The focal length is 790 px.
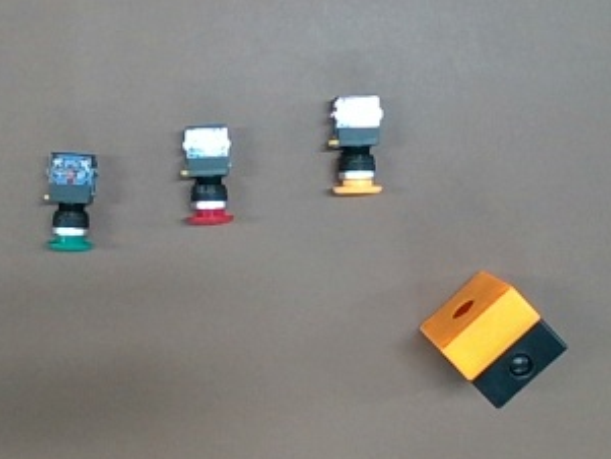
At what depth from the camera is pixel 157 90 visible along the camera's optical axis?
63.5cm

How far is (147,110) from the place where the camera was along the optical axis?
0.636 metres

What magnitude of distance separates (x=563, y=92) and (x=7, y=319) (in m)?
0.499

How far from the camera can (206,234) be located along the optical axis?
0.652m

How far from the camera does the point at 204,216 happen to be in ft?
2.059

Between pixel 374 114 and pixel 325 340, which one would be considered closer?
pixel 374 114

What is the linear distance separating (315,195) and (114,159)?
0.555 feet

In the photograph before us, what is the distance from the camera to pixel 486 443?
69.6 cm

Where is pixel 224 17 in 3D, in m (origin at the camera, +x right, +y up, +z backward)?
(-0.067, 0.172, -0.633)

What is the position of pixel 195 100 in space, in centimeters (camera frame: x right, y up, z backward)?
(-9.1, 10.6, -63.9)

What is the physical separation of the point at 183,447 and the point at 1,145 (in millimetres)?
301

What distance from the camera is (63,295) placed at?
2.123 ft

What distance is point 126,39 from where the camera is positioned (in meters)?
0.627

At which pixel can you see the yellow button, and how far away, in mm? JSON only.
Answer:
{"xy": [356, 147], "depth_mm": 638}

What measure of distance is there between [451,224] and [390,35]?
0.535 feet

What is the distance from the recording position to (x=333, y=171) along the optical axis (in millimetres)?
656
